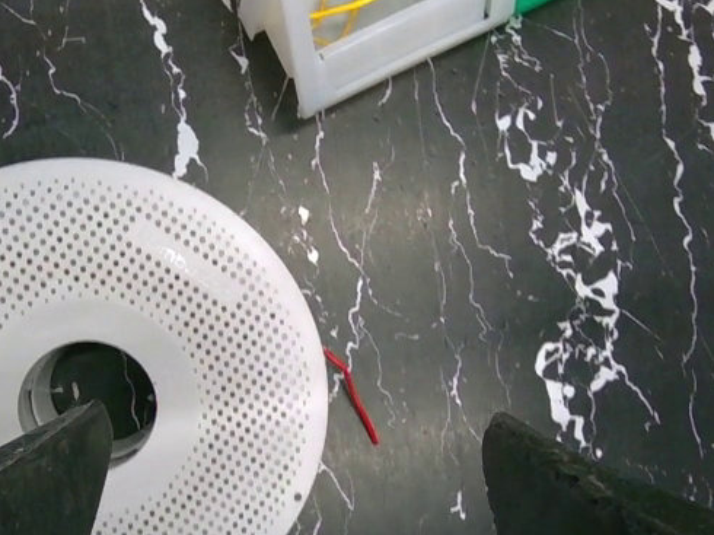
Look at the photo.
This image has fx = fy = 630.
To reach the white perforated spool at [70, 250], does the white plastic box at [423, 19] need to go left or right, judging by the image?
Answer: left
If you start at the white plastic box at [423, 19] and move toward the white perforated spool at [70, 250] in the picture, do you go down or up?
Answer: down
